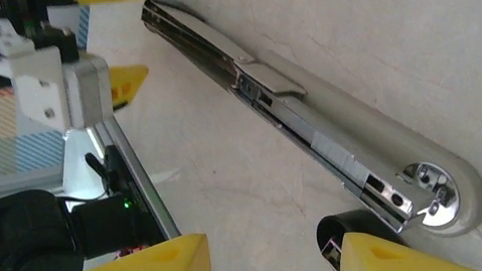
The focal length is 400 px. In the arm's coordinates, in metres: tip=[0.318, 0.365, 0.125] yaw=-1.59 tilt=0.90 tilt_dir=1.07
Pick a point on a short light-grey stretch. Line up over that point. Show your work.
Short light-grey stretch: pixel (333, 154)
Going straight down, the gripper lands at: (464, 172)
Gap right in the picture: about -0.050 m
Gap up in the picture: about 0.004 m
Picture right, in the arm's axes = (cos(yaw), sin(yaw)) = (cos(-1.59), sin(-1.59)) = (-0.019, -1.000)
Picture up, in the arm's axes = (-sin(yaw), cos(yaw)) = (1.000, -0.019)
Move = gap right * picture right + gap up * picture up = -0.050 * (-0.019, -1.000) + 0.004 * (1.000, -0.019) = (0.005, 0.050) m
New position = tip + move = (0.318, 0.365) + (0.005, 0.050) = (0.323, 0.415) m
Length of the move = sqrt(0.005^2 + 0.050^2) = 0.050 m
Already lined up (within 0.02 m)? 0.050 >= 0.02, so no
